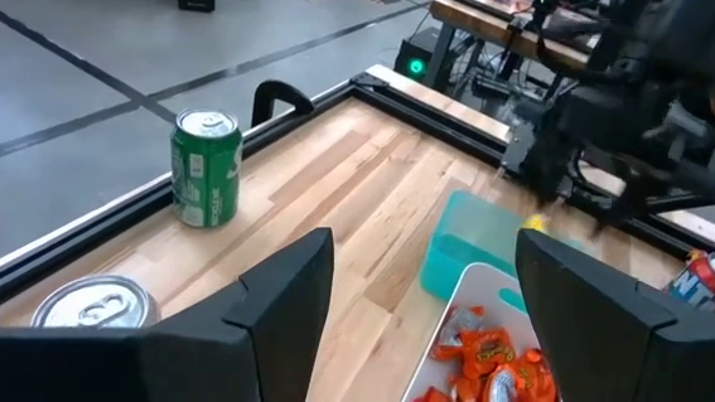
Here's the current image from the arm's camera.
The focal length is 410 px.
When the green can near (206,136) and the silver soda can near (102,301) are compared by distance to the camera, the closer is the silver soda can.
